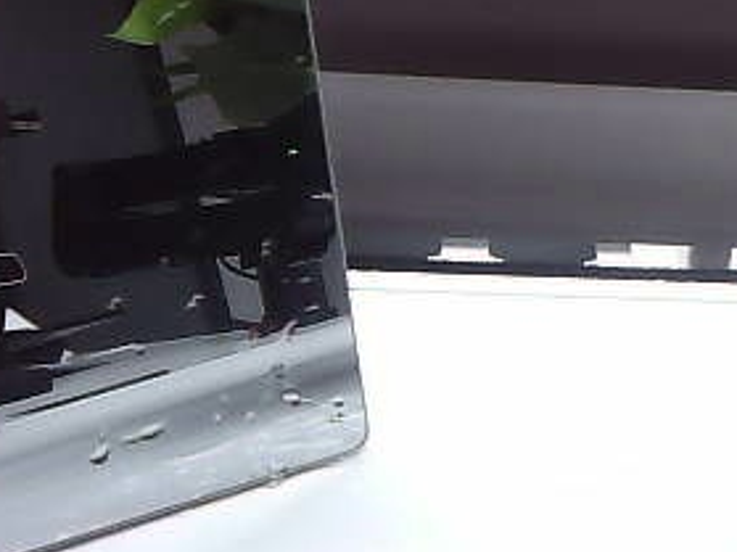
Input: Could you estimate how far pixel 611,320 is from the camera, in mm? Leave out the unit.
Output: 476
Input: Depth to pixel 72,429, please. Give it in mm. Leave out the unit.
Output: 358
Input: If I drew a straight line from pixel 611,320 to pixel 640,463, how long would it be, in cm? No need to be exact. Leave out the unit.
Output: 10
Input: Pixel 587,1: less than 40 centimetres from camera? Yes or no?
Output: No
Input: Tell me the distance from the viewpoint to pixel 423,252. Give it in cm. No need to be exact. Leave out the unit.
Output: 59
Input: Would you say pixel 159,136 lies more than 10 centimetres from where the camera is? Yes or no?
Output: Yes
